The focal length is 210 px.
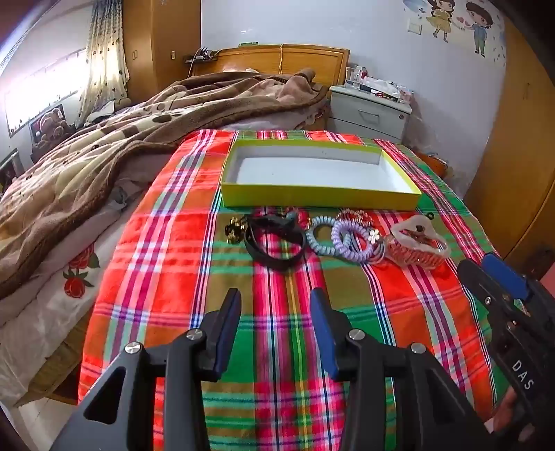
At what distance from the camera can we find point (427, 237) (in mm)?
202

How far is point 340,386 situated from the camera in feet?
0.410

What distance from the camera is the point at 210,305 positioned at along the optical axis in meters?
0.169

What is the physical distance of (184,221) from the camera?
0.776ft

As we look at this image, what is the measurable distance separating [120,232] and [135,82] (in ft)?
7.201

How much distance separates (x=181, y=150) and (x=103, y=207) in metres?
0.214

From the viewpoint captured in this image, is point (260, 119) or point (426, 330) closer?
point (426, 330)

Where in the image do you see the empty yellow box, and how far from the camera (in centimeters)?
[319, 201], 25.6 centimeters

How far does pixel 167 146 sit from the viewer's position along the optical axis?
44.9 centimetres

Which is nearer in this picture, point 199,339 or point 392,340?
point 199,339

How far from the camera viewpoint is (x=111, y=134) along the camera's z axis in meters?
0.606

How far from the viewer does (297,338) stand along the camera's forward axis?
0.502 feet

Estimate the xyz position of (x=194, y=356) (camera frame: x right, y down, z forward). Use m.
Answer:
(-0.029, 0.043, 0.066)

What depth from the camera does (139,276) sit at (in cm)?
18.1

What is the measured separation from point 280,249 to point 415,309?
0.150 metres

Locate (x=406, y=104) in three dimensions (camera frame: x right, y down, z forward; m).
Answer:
(0.669, -0.681, 0.767)

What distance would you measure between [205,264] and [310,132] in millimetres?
407

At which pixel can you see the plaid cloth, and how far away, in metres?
[278,347], 0.147 metres

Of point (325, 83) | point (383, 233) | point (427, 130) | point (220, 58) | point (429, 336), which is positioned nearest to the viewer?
point (429, 336)
